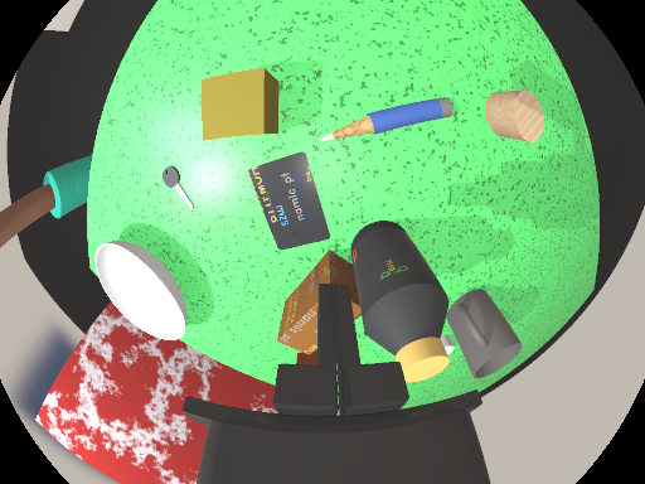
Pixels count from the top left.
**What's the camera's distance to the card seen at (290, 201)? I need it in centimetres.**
Around 19.2 centimetres

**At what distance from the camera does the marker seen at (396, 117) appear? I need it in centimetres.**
Around 14.0 centimetres

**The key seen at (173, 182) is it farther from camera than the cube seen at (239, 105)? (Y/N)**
Y

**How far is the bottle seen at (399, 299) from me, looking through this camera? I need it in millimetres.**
Around 118 millimetres

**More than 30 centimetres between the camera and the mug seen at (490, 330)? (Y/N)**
N

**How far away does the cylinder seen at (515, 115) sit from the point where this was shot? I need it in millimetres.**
Around 106 millimetres

